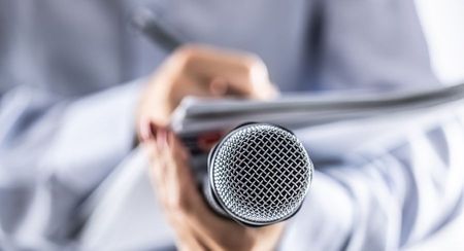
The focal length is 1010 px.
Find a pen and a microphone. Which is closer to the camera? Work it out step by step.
Pen: pixel (156, 30), depth ≈ 84.7 cm
Microphone: pixel (258, 175), depth ≈ 47.6 cm
Depths: 47.6 < 84.7
Closer: microphone
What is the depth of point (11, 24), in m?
0.830
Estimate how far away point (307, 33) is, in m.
0.931
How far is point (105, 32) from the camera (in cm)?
86.4
